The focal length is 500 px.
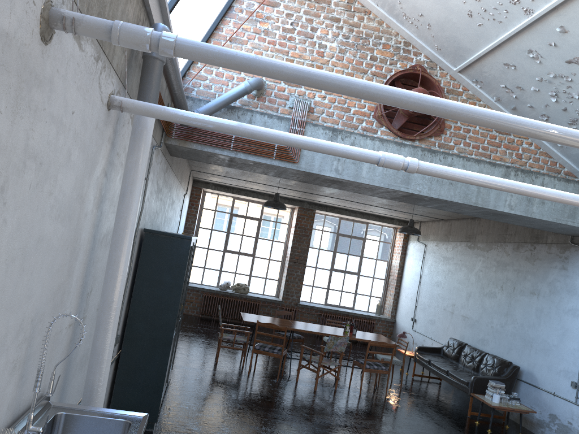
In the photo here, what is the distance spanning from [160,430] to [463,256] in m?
8.56

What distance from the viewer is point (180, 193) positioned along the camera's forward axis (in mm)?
10690

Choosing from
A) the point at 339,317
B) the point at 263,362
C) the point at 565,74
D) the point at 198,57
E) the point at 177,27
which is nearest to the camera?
the point at 198,57

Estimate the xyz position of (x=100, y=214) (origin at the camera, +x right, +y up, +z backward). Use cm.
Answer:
(-139, 2, -370)

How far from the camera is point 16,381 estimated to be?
8.29ft

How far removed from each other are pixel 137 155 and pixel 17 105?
160 centimetres

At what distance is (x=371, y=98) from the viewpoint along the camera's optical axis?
7.40 ft

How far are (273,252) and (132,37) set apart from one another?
13.9 meters

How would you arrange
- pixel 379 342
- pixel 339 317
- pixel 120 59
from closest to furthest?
1. pixel 120 59
2. pixel 379 342
3. pixel 339 317

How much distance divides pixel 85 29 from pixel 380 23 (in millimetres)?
5819

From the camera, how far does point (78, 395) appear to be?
162 inches

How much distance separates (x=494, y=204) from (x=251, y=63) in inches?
232

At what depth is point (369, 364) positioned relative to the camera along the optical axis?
366 inches

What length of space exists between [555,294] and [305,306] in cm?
767

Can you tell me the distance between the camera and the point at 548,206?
7.28m

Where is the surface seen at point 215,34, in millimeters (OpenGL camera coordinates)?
(-992, 2458, -6739)

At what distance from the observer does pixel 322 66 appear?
6.95 metres

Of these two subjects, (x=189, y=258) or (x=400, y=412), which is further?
(x=400, y=412)

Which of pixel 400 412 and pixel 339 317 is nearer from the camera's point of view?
pixel 400 412

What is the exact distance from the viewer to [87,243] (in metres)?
3.46

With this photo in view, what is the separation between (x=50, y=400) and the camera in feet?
10.7

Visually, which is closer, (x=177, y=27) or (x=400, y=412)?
(x=177, y=27)

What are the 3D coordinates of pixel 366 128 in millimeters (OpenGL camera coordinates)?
(1071, 1237, -7011)
